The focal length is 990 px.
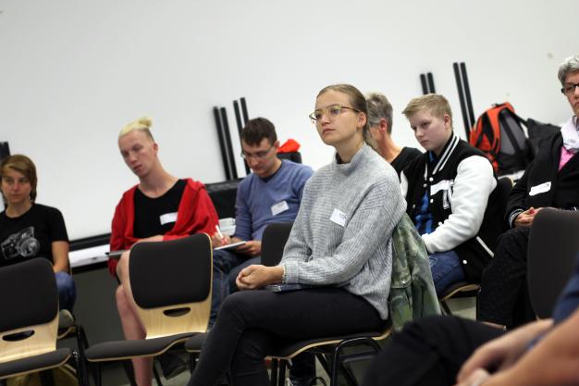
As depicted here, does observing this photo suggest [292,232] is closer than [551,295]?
No

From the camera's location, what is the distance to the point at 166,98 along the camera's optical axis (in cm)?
710

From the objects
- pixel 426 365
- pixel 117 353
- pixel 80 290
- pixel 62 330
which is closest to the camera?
pixel 426 365

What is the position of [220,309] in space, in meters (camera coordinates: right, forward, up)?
(-0.22, 3.26, -0.38)

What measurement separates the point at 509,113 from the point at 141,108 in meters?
2.56

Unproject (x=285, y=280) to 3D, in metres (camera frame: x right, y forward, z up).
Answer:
(-0.01, 3.28, -0.29)

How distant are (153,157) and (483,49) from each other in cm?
350

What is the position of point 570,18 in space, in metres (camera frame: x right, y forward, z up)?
(2.19, 7.69, 1.37)

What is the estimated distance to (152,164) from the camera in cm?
495

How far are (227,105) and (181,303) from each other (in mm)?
3150

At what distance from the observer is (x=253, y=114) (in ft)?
23.7

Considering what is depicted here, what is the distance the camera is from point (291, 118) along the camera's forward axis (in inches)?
286

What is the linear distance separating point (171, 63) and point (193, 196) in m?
2.36

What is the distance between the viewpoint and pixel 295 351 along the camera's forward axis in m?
3.22

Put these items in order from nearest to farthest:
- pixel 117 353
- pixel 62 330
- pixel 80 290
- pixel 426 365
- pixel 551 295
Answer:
pixel 426 365, pixel 551 295, pixel 117 353, pixel 62 330, pixel 80 290

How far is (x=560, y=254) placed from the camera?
8.01ft

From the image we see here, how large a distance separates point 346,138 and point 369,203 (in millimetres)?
279

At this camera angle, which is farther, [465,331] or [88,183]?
[88,183]

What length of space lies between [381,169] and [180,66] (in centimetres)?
401

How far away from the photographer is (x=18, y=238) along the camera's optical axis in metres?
5.21

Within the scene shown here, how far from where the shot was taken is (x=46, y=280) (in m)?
4.33

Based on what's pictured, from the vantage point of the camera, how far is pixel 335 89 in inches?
140

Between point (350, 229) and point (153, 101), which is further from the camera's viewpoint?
point (153, 101)
